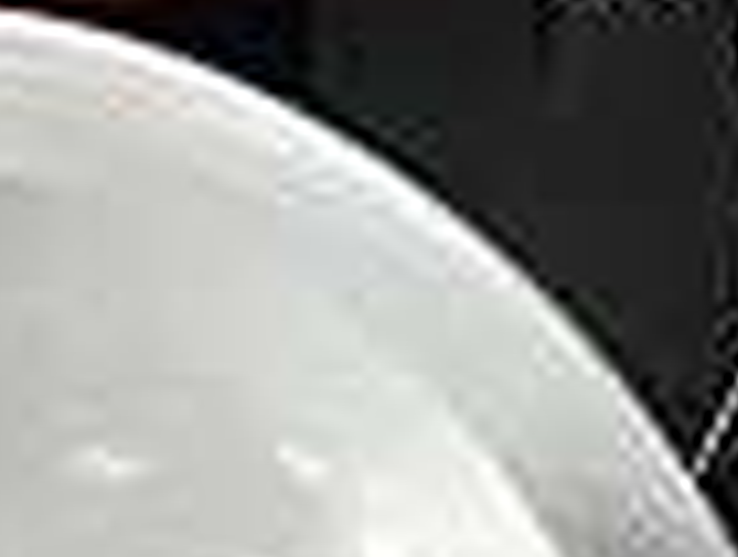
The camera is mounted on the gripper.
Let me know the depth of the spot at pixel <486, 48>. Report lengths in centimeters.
49.0 cm.
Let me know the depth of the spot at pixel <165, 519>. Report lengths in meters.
It's 0.171 m away.
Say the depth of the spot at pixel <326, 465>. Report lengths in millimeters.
160 mm.
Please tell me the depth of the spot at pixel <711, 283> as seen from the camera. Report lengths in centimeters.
It's 43.0 cm away.
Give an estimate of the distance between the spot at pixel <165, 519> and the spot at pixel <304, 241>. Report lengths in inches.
About 2.6 in, straight-line.
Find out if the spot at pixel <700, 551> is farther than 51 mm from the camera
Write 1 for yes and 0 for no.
1
